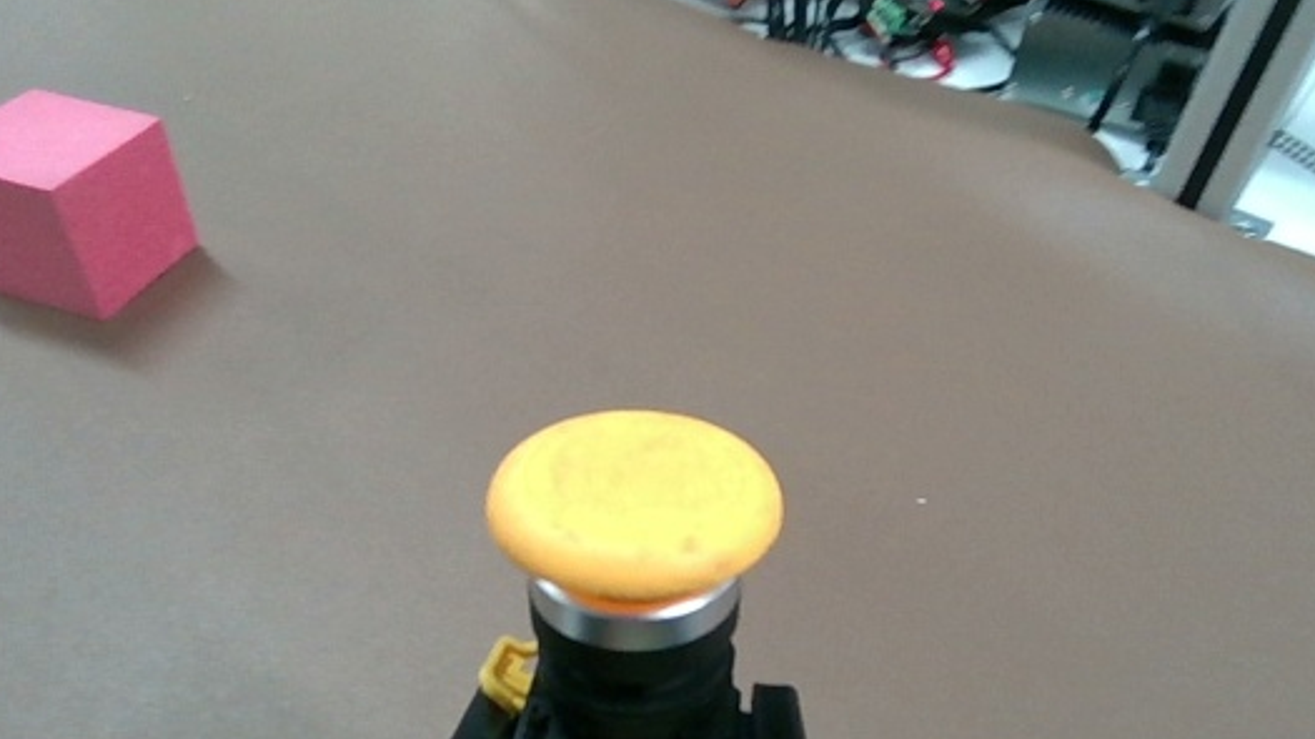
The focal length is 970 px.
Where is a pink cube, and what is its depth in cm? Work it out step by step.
Location: (56, 189)
Opposite edges: (15, 101), (121, 306)
Size in the image = √((121 − 15)² + (306 − 101)²) = 231 px
Actual size ≈ 8.7 cm
Depth = focal length × actual size ÷ size in the image = 970 × 8.7 ÷ 231 = 36.5 cm
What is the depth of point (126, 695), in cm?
26.7
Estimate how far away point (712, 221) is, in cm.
46.6
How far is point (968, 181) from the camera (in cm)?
51.1
